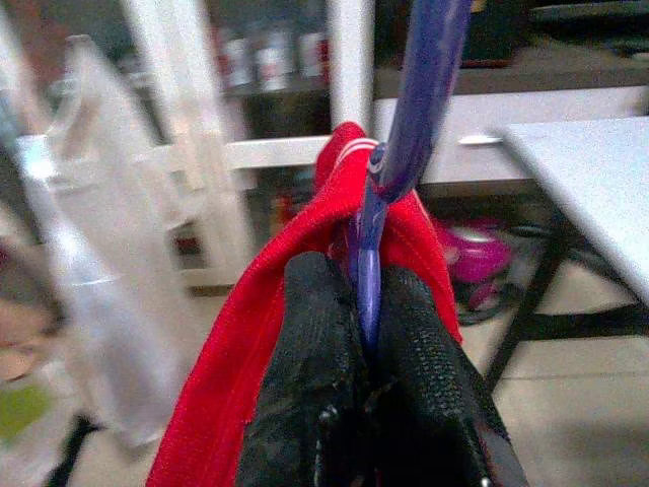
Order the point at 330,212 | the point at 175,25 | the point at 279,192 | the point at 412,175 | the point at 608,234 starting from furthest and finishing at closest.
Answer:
the point at 279,192 > the point at 175,25 > the point at 608,234 > the point at 330,212 > the point at 412,175

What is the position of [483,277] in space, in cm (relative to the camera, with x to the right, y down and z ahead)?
(39.0, 9.7, 100.5)

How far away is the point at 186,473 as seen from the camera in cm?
10.0

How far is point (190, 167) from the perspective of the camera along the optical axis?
88.6 cm

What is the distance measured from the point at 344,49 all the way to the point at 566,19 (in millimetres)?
514

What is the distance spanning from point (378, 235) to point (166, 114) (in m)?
0.836

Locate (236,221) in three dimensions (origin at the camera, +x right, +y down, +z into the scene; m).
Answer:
(-0.210, -0.039, 0.977)

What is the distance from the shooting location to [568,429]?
0.838 m

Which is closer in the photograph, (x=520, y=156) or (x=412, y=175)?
(x=412, y=175)

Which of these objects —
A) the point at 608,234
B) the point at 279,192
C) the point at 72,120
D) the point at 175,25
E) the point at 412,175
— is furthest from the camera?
the point at 279,192

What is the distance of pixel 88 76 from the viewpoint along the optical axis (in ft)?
1.312

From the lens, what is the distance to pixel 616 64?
2.690 feet

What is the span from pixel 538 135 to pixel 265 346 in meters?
0.349

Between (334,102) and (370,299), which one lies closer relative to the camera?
(370,299)

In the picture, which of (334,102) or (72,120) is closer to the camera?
(72,120)

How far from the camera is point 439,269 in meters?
0.109

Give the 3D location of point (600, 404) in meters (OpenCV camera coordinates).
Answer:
(0.588, 0.354, 0.869)

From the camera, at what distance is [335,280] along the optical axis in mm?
76

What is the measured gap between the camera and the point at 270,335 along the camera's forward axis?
0.109 metres

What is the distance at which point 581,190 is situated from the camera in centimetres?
29.5

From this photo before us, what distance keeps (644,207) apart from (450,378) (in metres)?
0.296

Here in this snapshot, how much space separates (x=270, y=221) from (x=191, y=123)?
298 mm

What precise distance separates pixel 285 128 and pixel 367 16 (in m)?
0.268
